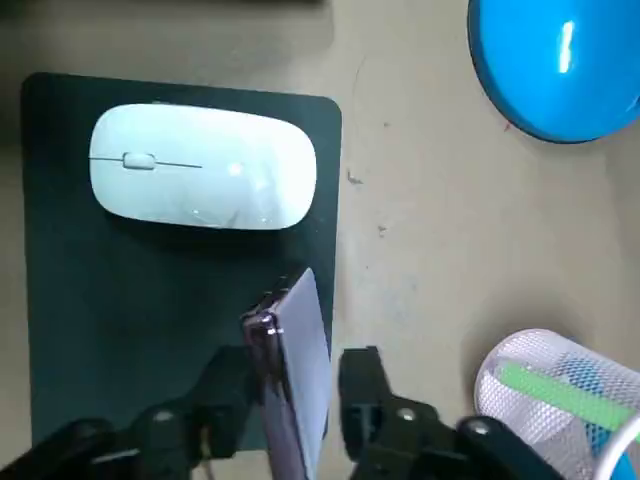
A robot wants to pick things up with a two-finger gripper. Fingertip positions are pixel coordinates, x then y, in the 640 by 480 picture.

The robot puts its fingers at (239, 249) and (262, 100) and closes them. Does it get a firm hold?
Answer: Yes

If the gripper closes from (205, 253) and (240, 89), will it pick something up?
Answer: Yes

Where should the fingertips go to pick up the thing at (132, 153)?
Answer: [[206, 244], [215, 95]]

